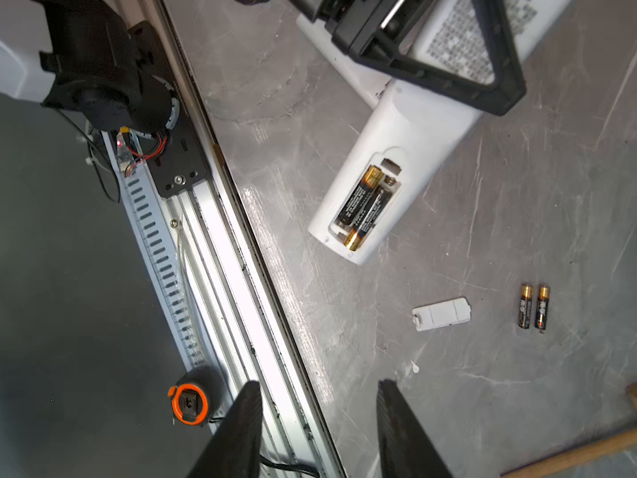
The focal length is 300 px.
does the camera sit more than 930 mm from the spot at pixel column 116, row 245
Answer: Nope
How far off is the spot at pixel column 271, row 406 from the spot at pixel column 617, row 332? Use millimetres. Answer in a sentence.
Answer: The distance separating the spot at pixel column 617, row 332 and the spot at pixel column 271, row 406 is roughly 394 mm.
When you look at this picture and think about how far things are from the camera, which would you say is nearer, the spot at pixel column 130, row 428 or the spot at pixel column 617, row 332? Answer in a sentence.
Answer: Out of the spot at pixel column 130, row 428 and the spot at pixel column 617, row 332, closest to the camera is the spot at pixel column 617, row 332.
